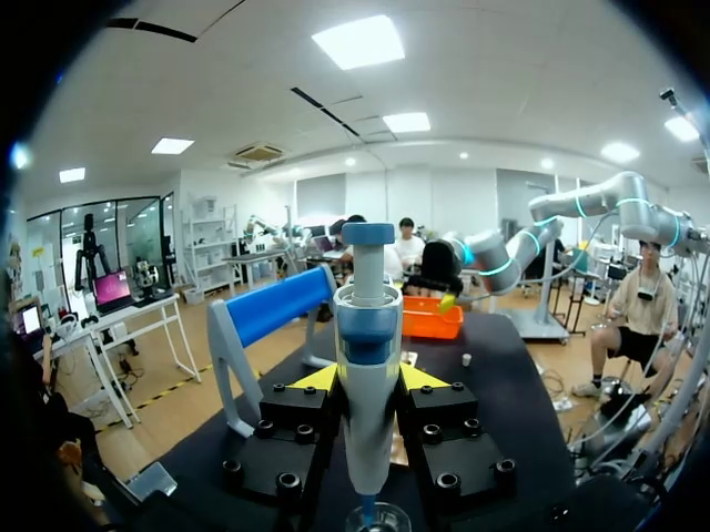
Of the surface at x=234, y=254 and the surface at x=183, y=327, the one in front from the camera's view is the surface at x=183, y=327.
The image puts the surface at x=466, y=101 at a depth of 6.6 ft.
Along the camera's viewing axis, the surface at x=237, y=193 is 15.4 ft out.
The estimated distance from the surface at x=466, y=101 to the surface at x=234, y=254 is 16.7 ft.
